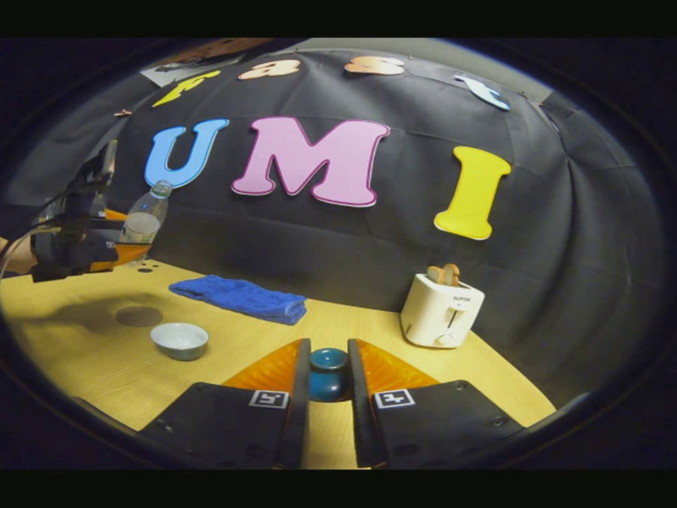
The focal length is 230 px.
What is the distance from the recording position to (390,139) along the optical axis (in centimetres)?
50.9

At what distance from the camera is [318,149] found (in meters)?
0.527

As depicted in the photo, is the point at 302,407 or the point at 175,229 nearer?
the point at 302,407

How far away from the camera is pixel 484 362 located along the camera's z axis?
32.6 centimetres

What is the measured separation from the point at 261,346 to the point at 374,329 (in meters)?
0.257

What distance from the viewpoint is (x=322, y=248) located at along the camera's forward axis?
57.6 cm

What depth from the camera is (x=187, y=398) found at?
5.1 centimetres

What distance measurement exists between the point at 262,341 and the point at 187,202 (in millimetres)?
552

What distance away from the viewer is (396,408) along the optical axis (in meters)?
0.058

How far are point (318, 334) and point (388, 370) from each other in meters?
0.354

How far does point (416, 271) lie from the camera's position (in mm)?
556

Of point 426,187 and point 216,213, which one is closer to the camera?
point 426,187

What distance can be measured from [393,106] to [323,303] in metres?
0.679

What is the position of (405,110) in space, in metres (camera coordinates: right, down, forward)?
(0.200, -0.470, 0.503)

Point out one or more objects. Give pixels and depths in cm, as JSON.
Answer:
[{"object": "round coaster", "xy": [139, 316], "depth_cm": 29.6}, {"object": "round blue lid", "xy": [328, 374], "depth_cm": 10.8}]

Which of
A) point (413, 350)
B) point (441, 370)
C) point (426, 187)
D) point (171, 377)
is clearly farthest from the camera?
point (426, 187)

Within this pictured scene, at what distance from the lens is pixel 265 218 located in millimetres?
574

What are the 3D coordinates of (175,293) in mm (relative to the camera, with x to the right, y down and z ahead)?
(-421, 113, 462)
